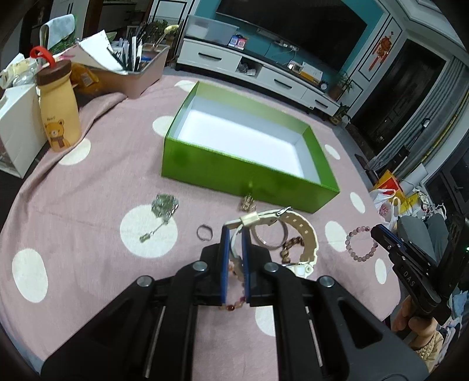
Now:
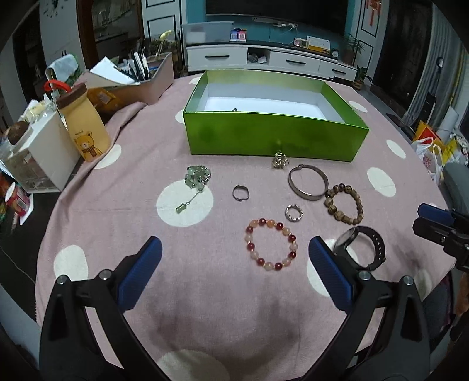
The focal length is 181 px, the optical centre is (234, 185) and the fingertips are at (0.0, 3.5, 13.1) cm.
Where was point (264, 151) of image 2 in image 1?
[234, 190]
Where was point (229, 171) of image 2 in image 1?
[196, 205]
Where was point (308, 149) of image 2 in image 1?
[276, 195]
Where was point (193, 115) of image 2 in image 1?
[175, 143]
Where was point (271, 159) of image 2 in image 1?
[239, 200]
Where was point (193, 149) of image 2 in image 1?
[165, 172]
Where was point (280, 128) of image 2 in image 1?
[254, 173]
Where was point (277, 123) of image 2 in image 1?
[252, 169]
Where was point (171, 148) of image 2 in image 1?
[143, 162]
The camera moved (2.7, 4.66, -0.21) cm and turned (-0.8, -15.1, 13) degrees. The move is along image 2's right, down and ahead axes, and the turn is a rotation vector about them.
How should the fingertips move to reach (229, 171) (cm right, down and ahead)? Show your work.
Same point in image 1: (196, 205)
Lens distortion: small
Corrected for the turn = (196, 205) rotated by (0.8, 15.1, -13) degrees = (249, 205)
Disparity in y = 205 - 171 = 34 px
Pixels from centre = 205 - 185 = 20 px
Depth = (focal length × move down - pixels from centre × move ahead) / disparity = (181 × 4.66 - 20 × (-0.21)) / 34 = (843.46 - (-4.2)) / 34 = 847.66 / 34 = 24.9 cm
Right of the camera = (x - centre x) × depth / focal length = (229 - 234) × 24.9 / 181 = -0.7 cm
Down from the camera = (y - centre y) × depth / focal length = (171 - 185) × 24.9 / 181 = -1.9 cm
Offset = (right, down, depth) - fingertips = (-0.7, -1.9, 24.9) - (0.0, 3.5, 13.1) = (-0.7, -5.4, 11.8) cm
Between the fingers? no
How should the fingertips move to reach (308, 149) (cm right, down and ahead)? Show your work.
Same point in image 1: (276, 195)
Lens distortion: too large to triangulate
Depth by eye ≈ 25.2 cm
Right of the camera ≈ 11.2 cm
Down from the camera ≈ -5.5 cm
Offset = (right, down, depth) - fingertips = (11.2, -5.5, 25.2) - (0.0, 3.5, 13.1) = (11.2, -9.0, 12.1) cm
Between the fingers? no
